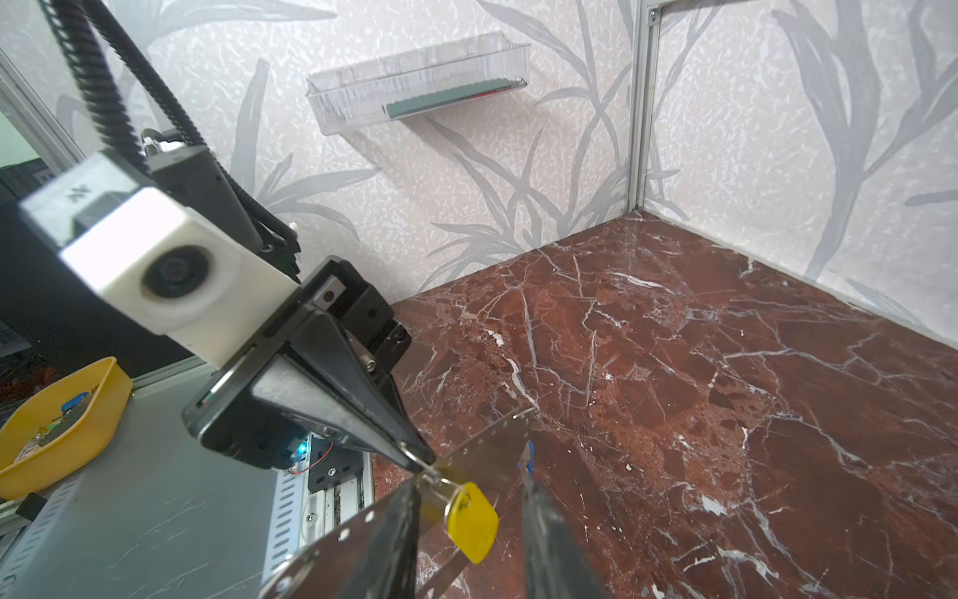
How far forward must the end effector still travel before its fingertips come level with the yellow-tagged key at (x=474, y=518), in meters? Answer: 0.022
